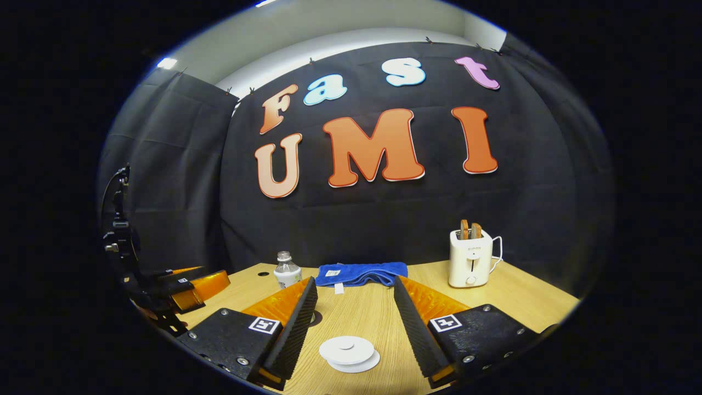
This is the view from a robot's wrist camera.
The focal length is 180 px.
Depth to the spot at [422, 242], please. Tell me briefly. About 61.2 cm.
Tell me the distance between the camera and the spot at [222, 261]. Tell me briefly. 75.0 cm or so.
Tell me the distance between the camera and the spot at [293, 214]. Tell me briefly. About 74.0 cm from the camera.
